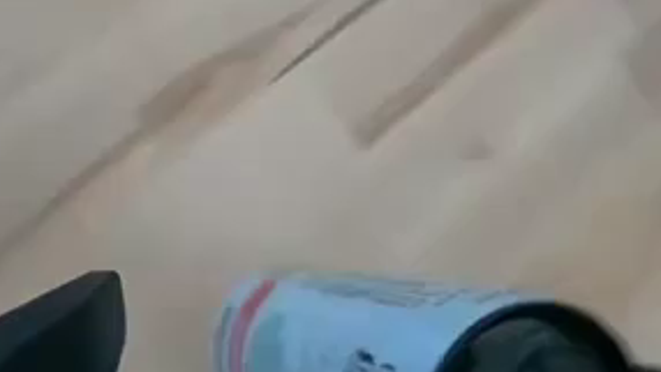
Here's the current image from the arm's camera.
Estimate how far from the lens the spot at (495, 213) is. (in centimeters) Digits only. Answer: 32.0
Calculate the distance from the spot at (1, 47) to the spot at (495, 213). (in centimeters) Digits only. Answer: 20.3
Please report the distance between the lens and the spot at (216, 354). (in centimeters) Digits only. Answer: 27.1
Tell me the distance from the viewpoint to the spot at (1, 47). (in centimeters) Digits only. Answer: 25.0
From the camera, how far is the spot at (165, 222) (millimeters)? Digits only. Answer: 268
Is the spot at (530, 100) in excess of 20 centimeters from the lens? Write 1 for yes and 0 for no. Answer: 1
